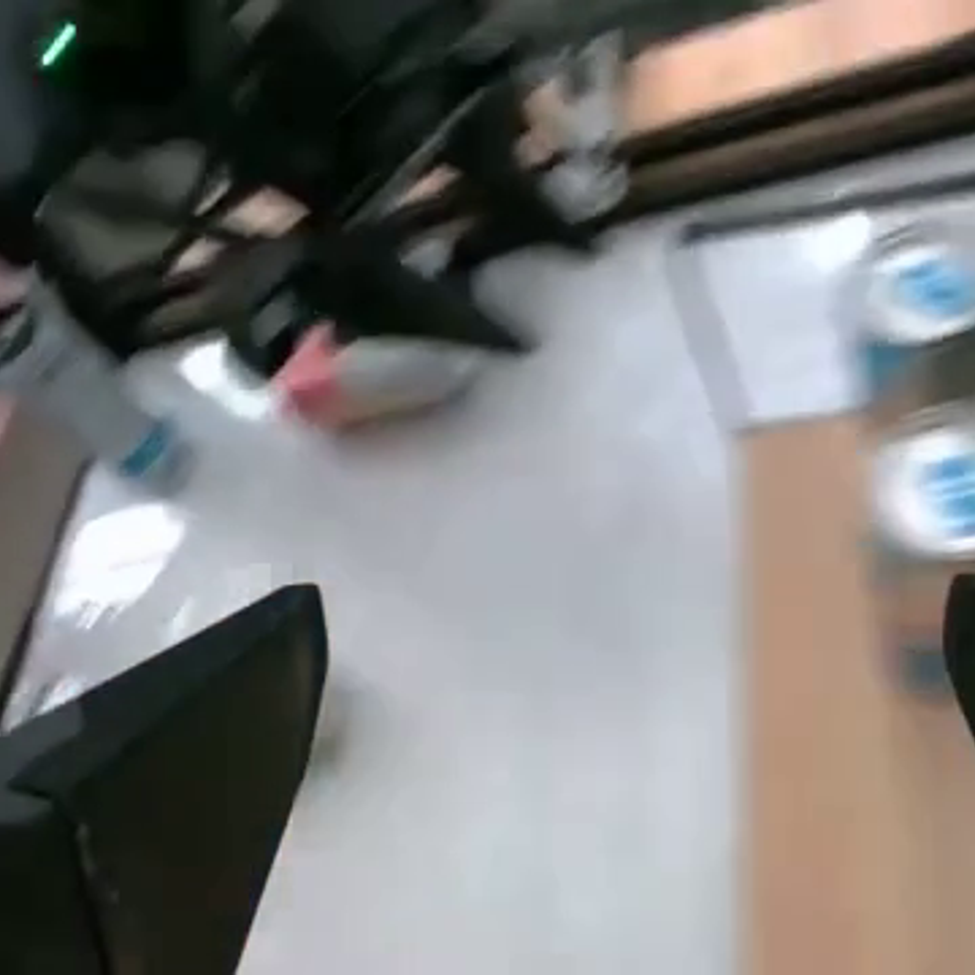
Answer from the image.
How far ahead, along the approach direction, is the silver can located at (935, 283) from the gripper fingers in cm?

20.3 cm or so.

Where does the silver can located at (935, 283) sit laterally compared with the fingertips in cm?

Probably 11.9 cm to the right.

Quick one: in the hand's frame, is the silver can located at (935, 283) up or down from the tool line, and how far in cm?

Should be 1.7 cm up.

